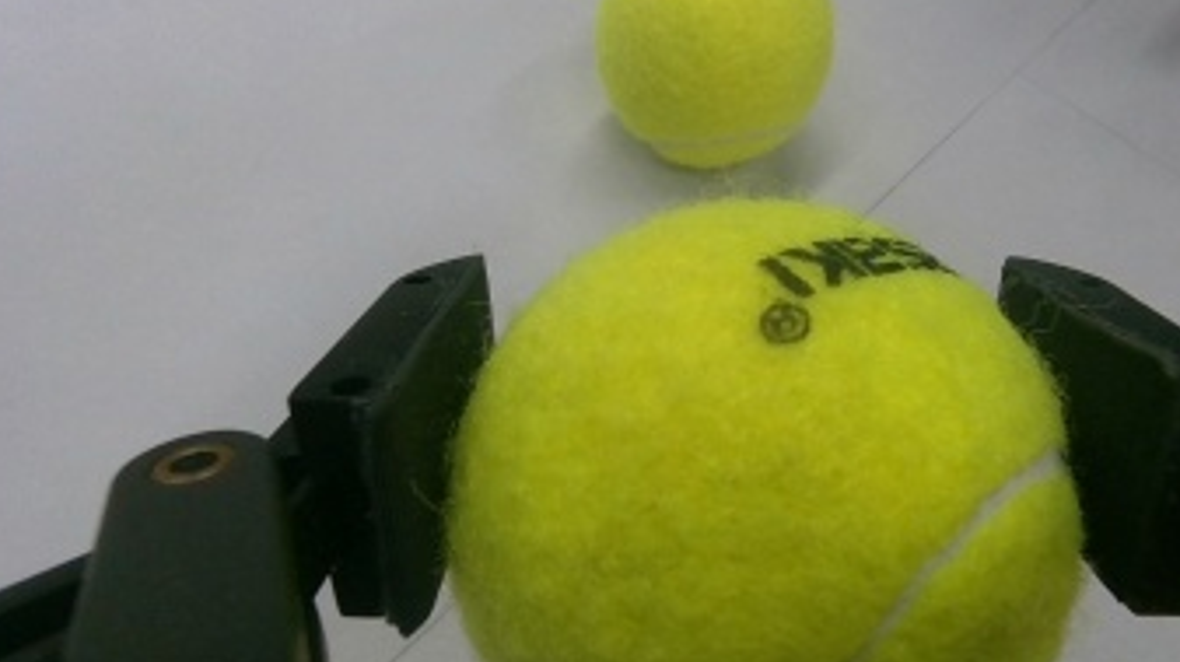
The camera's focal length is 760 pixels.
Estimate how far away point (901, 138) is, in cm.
25.2
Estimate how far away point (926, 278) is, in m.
0.08
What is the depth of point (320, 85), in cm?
24.2
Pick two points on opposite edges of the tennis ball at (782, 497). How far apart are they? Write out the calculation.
Real size ≈ 6.5 cm
Edges: (453, 497), (1073, 497)
Size in pixels = 1073 − 453 = 620 px
